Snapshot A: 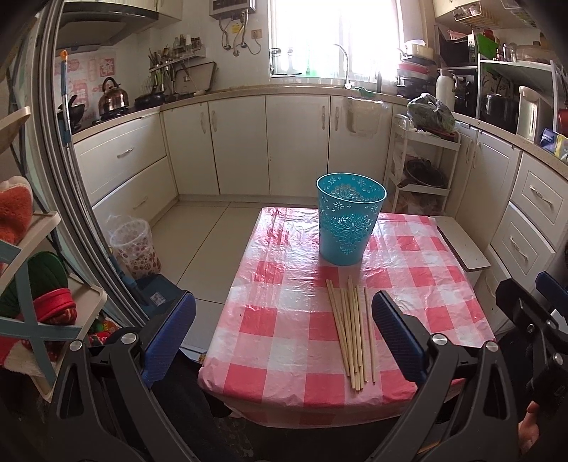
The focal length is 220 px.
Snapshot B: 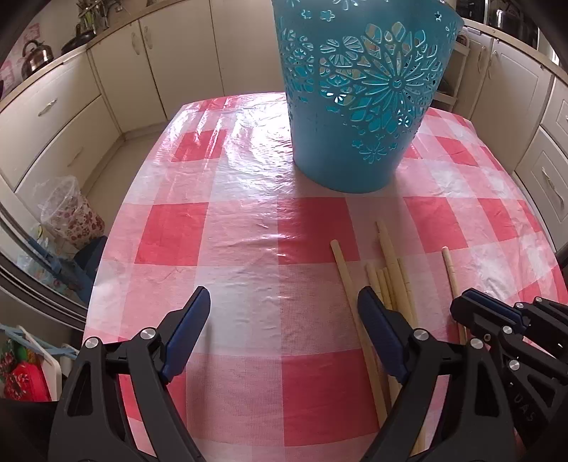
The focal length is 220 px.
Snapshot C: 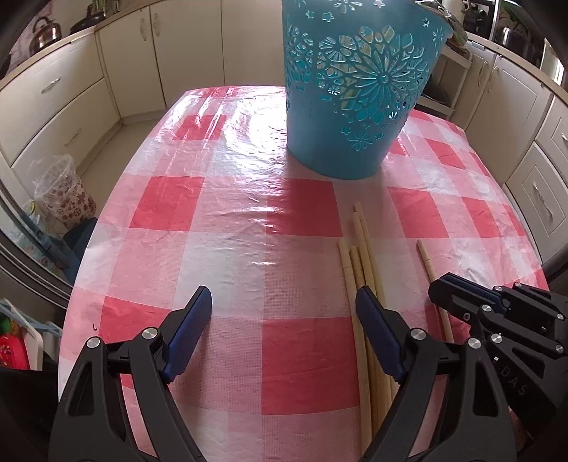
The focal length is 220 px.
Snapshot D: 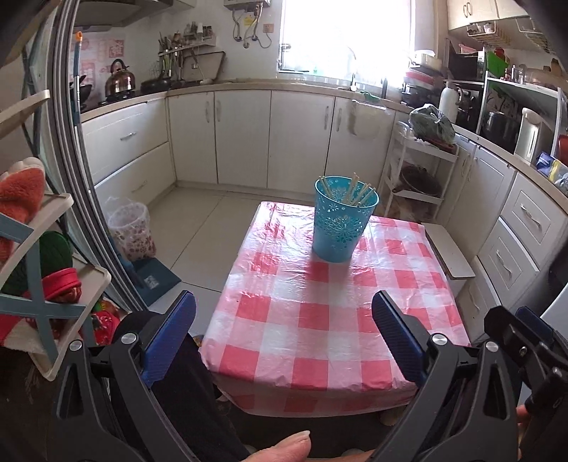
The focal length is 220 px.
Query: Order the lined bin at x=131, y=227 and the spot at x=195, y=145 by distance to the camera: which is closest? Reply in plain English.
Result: Comparing the lined bin at x=131, y=227 with the spot at x=195, y=145, the nearer to the camera is the lined bin at x=131, y=227.
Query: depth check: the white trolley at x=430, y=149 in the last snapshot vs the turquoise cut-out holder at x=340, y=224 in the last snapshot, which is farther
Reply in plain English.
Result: Out of the white trolley at x=430, y=149 in the last snapshot and the turquoise cut-out holder at x=340, y=224 in the last snapshot, the one further from the camera is the white trolley.
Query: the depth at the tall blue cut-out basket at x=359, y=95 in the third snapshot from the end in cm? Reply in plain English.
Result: The range from the camera to the tall blue cut-out basket at x=359, y=95 in the third snapshot from the end is 9.9cm.
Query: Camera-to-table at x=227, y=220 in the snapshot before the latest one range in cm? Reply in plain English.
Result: The depth at the table at x=227, y=220 in the snapshot before the latest one is 15.2cm.
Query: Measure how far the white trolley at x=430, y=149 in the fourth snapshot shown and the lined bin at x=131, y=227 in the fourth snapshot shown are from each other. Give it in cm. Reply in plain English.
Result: A straight line from the white trolley at x=430, y=149 in the fourth snapshot shown to the lined bin at x=131, y=227 in the fourth snapshot shown would be 148.5cm long.
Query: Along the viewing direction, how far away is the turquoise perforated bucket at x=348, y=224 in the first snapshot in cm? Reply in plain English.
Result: Judging by eye, the turquoise perforated bucket at x=348, y=224 in the first snapshot is 37.2cm from the camera.
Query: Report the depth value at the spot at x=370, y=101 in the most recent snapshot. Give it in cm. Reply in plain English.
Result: The spot at x=370, y=101 in the most recent snapshot has a depth from the camera of 100.0cm.
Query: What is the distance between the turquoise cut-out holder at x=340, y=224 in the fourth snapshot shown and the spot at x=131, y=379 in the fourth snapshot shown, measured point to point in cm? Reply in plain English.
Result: Measured point to point, the turquoise cut-out holder at x=340, y=224 in the fourth snapshot shown and the spot at x=131, y=379 in the fourth snapshot shown are 40.4cm apart.
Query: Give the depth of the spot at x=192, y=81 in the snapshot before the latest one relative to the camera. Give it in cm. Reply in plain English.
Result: The spot at x=192, y=81 in the snapshot before the latest one lies at roughly 87.2cm from the camera.
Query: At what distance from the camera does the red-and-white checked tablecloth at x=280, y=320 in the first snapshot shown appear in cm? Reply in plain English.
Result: The distance between the lens and the red-and-white checked tablecloth at x=280, y=320 in the first snapshot shown is 33.9cm.
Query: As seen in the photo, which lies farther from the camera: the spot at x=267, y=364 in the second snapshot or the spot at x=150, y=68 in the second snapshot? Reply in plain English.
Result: From the camera's viewpoint, the farther of the spot at x=267, y=364 in the second snapshot and the spot at x=150, y=68 in the second snapshot is the spot at x=150, y=68 in the second snapshot.
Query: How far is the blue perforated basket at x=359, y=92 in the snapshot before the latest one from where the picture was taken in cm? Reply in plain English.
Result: The depth at the blue perforated basket at x=359, y=92 in the snapshot before the latest one is 11.3cm.
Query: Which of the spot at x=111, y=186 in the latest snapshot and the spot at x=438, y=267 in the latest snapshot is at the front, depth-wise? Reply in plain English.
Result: Between the spot at x=111, y=186 in the latest snapshot and the spot at x=438, y=267 in the latest snapshot, the one that comes first in depth is the spot at x=438, y=267 in the latest snapshot.
